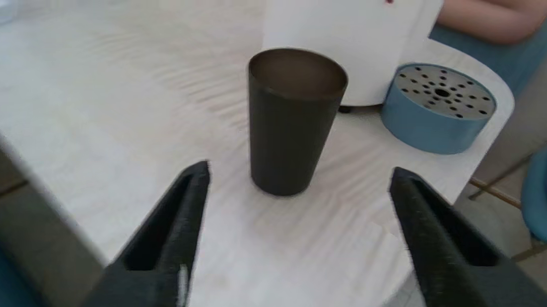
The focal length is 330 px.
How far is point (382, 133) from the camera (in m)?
0.43
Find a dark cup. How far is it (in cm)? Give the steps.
Pixel: (297, 78)
Opposite edges: (297, 49), (300, 191)
Span in pixels = √((300 - 297)² + (191 - 49)²) = 142 px
Physical span ≈ 13.1 cm
Depth = focal length · physical span / span in pixels = 330 · 13.1 / 142 = 30.4 cm
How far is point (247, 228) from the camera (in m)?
0.31
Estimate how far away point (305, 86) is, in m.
0.28
